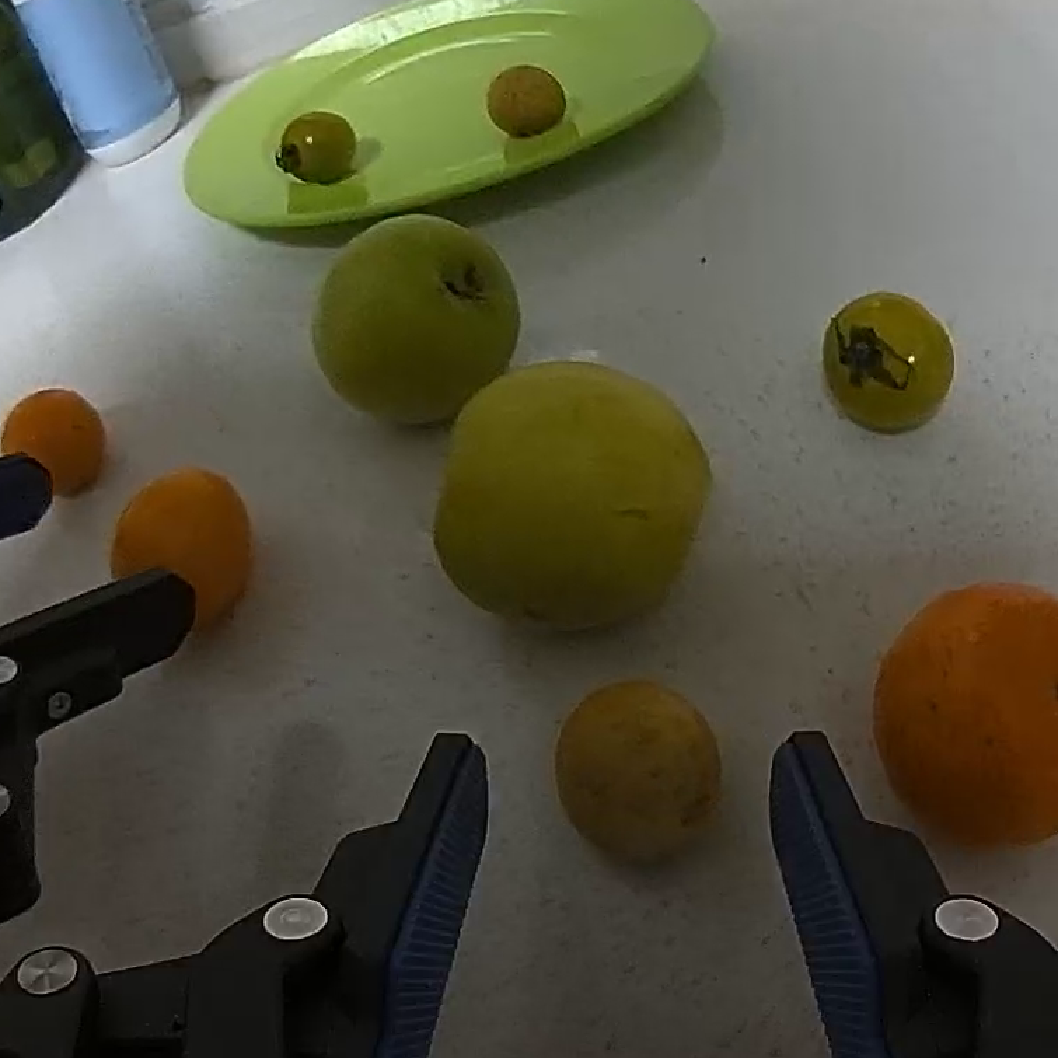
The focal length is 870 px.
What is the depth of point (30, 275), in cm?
32.0
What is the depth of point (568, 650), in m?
0.169
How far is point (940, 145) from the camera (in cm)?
26.4
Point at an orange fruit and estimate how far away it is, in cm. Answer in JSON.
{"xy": [1001, 694], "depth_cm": 11.5}
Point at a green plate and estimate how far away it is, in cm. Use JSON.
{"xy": [408, 73], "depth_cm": 34.9}
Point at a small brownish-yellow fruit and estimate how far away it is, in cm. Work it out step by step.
Pixel: (634, 757)
Edge pixels: (575, 708), (700, 833)
Size in pixels = √((700 - 575)² + (833 - 708)²) = 177 px
True size ≈ 2.8 cm
Depth = focal length · true size / size in pixels = 870 · 2.8 / 177 = 13.8 cm
